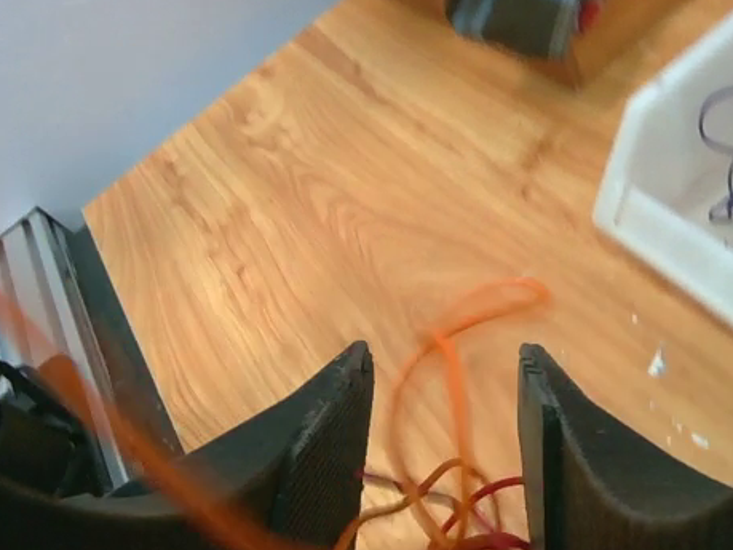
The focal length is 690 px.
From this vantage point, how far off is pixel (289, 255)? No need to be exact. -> 49 centimeters.
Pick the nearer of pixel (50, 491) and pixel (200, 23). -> Pixel (50, 491).
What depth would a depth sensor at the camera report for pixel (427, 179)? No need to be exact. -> 46 centimeters.
